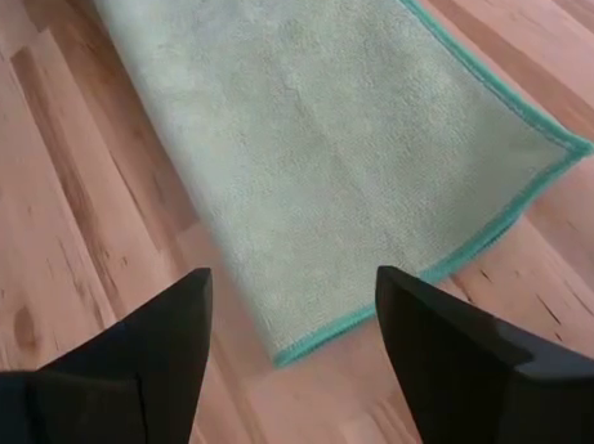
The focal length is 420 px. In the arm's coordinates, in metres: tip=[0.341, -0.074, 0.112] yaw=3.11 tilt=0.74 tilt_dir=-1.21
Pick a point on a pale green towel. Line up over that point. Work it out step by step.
Pale green towel: at (364, 156)
Going straight down, the gripper lands at: (356, 317)
Gap right in the picture ≈ 0.010 m
Gap up in the picture ≈ 0.090 m
Picture right, in the arm's axes = (cos(yaw), sin(yaw)) = (cos(3.11), sin(3.11)) = (-1.000, 0.032)
Picture up, in the arm's axes = (-sin(yaw), cos(yaw)) = (-0.032, -1.000)
Move = gap right × picture right + gap up × picture up = 0.010 × (-1.000, 0.032) + 0.090 × (-0.032, -1.000) = (-0.013, -0.090) m
Goal = tip + move = (0.341, -0.074) + (-0.013, -0.090) = (0.328, -0.164) m
Distance to move = √((-0.013)² + (-0.090)²) = 0.091 m
Lined up before moving (within 0.02 m)? 0.091 ≥ 0.02, so no
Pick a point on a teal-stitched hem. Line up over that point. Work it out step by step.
Teal-stitched hem: at (579, 147)
Going straight down, the gripper lands at: (356, 317)
Gap right in the picture ≈ 0.104 m
Gap up in the picture ≈ 0.069 m
Picture right, in the arm's axes = (cos(yaw), sin(yaw)) = (cos(3.11), sin(3.11)) = (-1.000, 0.032)
Picture up, in the arm's axes = (-sin(yaw), cos(yaw)) = (-0.032, -1.000)
Move = gap right × picture right + gap up × picture up = 0.104 × (-1.000, 0.032) + 0.069 × (-0.032, -1.000) = (-0.106, -0.066) m
Goal = tip + move = (0.341, -0.074) + (-0.106, -0.066) = (0.235, -0.140) m
Distance to move = √((-0.106)² + (-0.066)²) = 0.125 m
Lined up before moving (within 0.02 m)? 0.125 ≥ 0.02, so no
